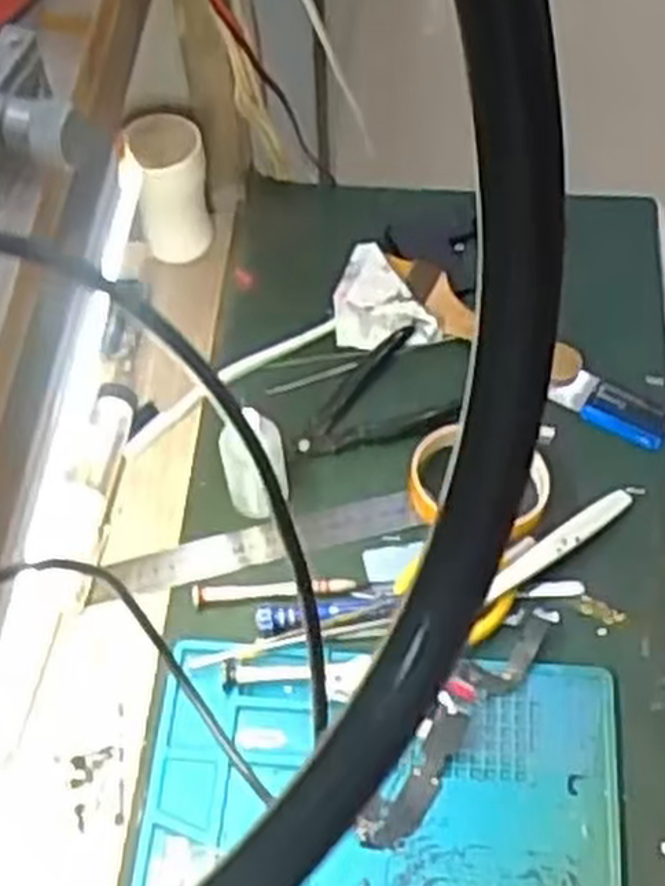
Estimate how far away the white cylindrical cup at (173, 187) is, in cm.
73.0
